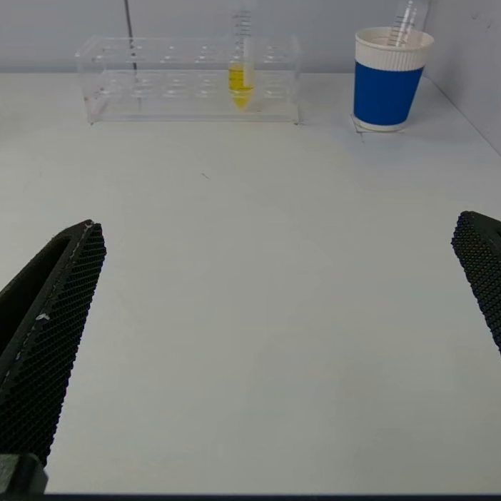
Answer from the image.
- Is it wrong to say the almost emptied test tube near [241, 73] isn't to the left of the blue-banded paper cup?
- Yes
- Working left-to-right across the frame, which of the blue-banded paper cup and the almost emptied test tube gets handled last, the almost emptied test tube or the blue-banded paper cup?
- The blue-banded paper cup
